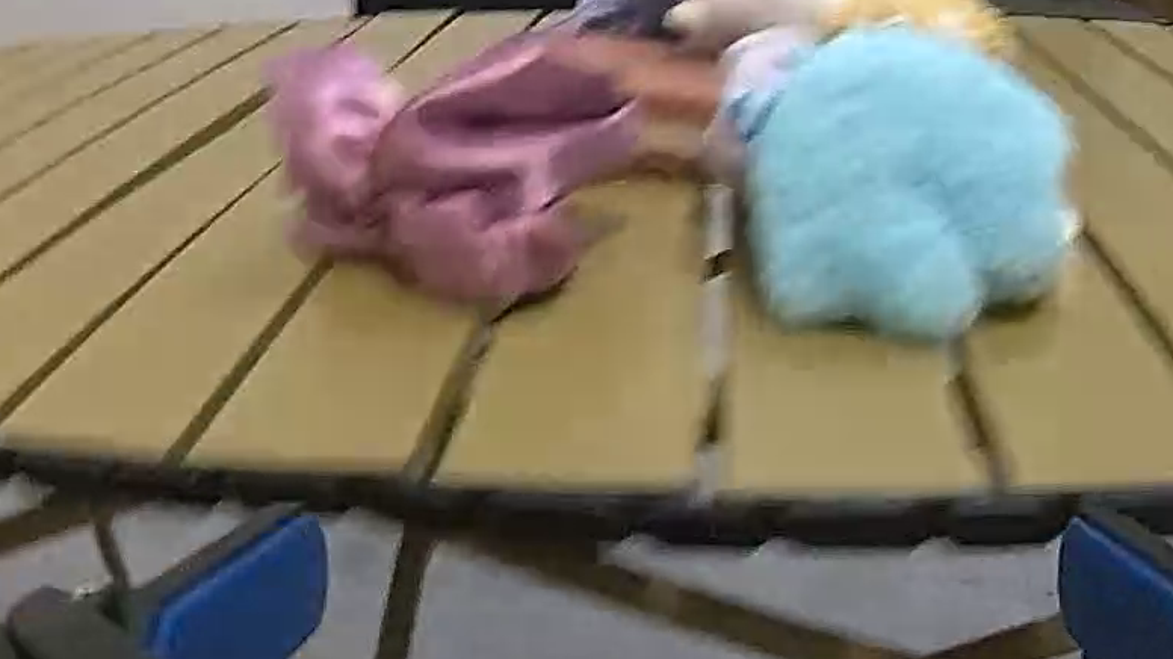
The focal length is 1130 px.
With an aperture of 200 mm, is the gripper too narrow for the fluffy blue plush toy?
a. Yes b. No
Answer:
b. No
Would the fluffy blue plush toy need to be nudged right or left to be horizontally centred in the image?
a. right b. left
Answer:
b. left
